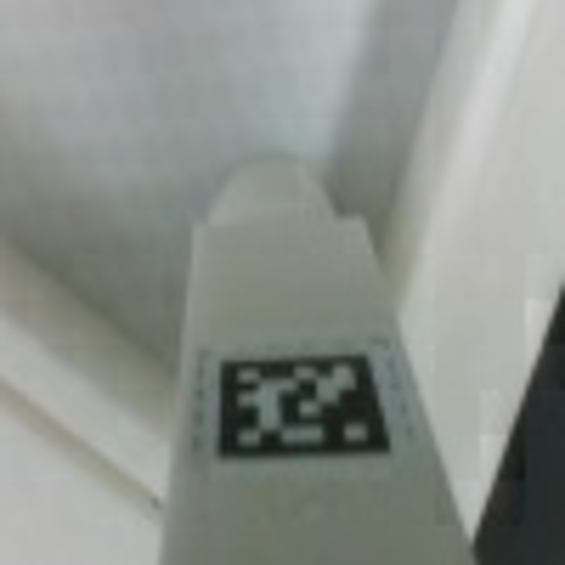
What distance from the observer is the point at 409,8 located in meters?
0.18

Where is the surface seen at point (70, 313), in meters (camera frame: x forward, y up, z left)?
(0.178, -0.004, 0.042)

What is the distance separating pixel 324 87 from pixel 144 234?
0.04 meters

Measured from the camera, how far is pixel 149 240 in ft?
0.61

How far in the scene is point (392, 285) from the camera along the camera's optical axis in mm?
176

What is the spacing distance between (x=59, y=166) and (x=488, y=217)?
0.279 ft

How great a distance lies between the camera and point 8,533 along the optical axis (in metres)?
0.17

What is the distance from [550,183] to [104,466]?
0.09 m

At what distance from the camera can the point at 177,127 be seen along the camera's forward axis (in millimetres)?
183

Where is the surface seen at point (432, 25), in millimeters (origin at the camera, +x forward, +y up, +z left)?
(184, 29, -30)

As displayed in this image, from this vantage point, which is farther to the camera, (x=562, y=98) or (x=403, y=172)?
(x=403, y=172)

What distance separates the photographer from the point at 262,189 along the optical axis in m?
0.18

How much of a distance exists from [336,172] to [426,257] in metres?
0.03

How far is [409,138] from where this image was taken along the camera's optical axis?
187 millimetres

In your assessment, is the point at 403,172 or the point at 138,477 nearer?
the point at 138,477

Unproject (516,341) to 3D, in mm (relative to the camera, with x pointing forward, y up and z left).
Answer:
(169, -6, -44)

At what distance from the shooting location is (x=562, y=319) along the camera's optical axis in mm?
200

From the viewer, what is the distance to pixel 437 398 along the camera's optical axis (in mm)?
170

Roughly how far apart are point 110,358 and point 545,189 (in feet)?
0.28
